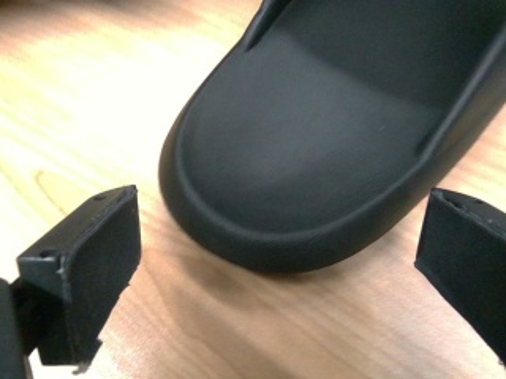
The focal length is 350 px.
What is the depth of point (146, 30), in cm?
18.8
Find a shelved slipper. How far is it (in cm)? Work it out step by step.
Position in the image: (353, 95)
Endpoints: (251, 21), (448, 169)
Size in the image = √((448 − 251)² + (169 − 21)²) = 246 px
True size ≈ 10.2 cm
Distance from the camera = focal length × true size ÷ size in the image = 350 × 10.2 ÷ 246 = 14.5 cm
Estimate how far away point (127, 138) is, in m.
0.151
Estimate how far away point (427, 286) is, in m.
0.120
